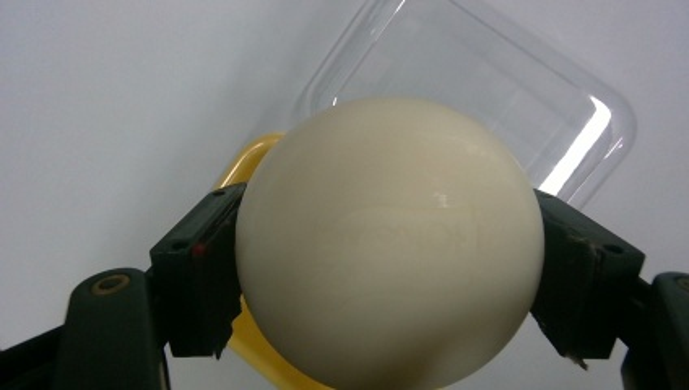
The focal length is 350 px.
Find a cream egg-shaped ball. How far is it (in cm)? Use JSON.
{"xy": [390, 229], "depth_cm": 6.7}
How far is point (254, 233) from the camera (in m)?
0.076
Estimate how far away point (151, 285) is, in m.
0.069
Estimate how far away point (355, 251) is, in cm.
6.8
